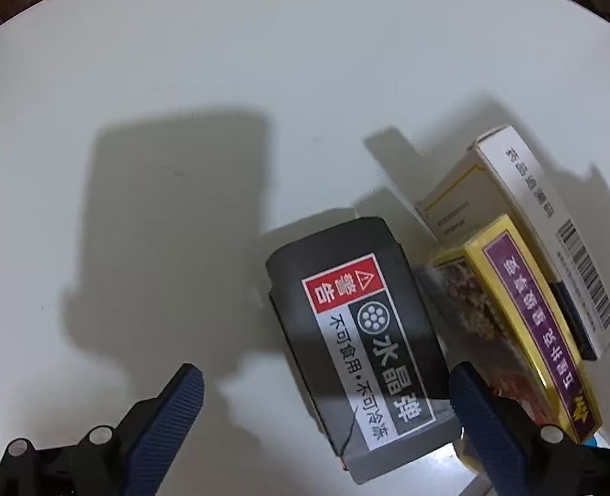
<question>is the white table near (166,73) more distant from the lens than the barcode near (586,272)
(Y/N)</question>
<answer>Y.</answer>
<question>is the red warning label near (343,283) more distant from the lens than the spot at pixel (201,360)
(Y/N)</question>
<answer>N.</answer>
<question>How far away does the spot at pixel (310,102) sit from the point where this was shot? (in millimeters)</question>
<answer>About 156 mm.</answer>
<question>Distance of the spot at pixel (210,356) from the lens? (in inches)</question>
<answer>About 5.4 in.</answer>
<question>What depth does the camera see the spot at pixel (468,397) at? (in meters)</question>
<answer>About 0.088 m.</answer>
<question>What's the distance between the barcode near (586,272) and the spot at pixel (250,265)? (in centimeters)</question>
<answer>About 13.1 cm.</answer>
